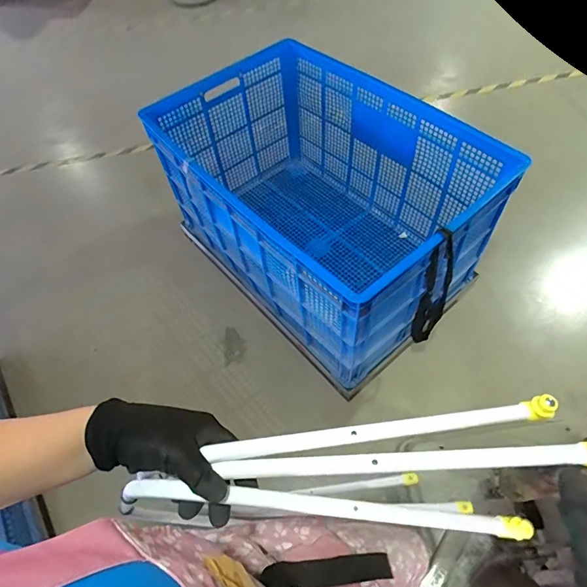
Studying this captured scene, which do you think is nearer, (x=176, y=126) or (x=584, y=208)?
(x=176, y=126)

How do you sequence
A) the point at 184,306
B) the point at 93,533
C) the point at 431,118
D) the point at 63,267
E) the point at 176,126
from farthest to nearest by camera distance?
the point at 63,267 → the point at 184,306 → the point at 176,126 → the point at 431,118 → the point at 93,533

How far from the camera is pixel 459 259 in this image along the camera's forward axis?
1.24 metres

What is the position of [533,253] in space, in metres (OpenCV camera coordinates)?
(1.223, -0.202, 2.076)

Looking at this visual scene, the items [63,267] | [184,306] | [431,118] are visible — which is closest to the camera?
[431,118]

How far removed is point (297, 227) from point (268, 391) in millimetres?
763

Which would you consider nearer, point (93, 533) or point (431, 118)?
point (93, 533)

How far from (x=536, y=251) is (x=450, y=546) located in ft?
5.13

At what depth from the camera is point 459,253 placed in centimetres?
118.5

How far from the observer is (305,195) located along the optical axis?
1.97m

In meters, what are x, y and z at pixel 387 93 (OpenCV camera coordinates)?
(0.326, -0.692, 1.404)

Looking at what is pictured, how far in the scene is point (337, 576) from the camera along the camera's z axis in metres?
0.51

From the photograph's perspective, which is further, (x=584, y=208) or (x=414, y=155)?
(x=584, y=208)

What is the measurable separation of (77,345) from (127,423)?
1513 millimetres

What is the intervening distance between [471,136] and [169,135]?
1052 millimetres

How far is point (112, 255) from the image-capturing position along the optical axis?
1.85m

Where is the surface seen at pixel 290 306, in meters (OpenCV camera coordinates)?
(-0.010, 0.044, 1.389)

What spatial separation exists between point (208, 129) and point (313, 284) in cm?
92.8

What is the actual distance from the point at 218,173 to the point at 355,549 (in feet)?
5.22

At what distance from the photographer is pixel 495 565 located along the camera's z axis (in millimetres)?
1056

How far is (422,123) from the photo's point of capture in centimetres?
133.7

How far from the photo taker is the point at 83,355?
1.68 metres

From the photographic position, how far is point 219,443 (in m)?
0.39
